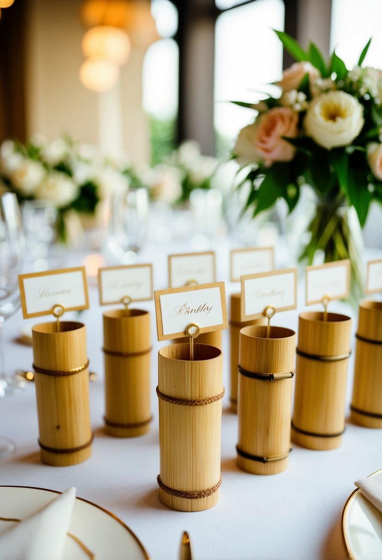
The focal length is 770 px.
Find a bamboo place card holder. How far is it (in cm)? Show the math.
Location: (190, 396)
Endpoints: (188, 510), (191, 285)
Size in pixels = √((191 - 188)² + (510 - 285)²) = 225 px
Actual size ≈ 15.9 cm
Distance = focal length · actual size / size in pixels = 770 · 15.9 / 225 = 54.4 cm
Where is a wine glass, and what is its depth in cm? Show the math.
Location: (128, 224)
Endpoints: (122, 264), (133, 189)
Size in pixels = √((133 - 122)² + (264 - 189)²) = 76 px
Actual size ≈ 10.2 cm
Distance = focal length · actual size / size in pixels = 770 · 10.2 / 76 = 103.3 cm
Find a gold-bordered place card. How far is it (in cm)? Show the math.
Location: (190, 309)
Endpoints: (156, 317), (225, 301)
Size in pixels = √((225 - 156)² + (317 - 301)²) = 71 px
Actual size ≈ 5.2 cm
Distance = focal length · actual size / size in pixels = 770 · 5.2 / 71 = 56.4 cm
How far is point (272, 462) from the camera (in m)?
0.59
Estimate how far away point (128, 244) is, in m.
1.03
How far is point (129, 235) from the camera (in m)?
1.02
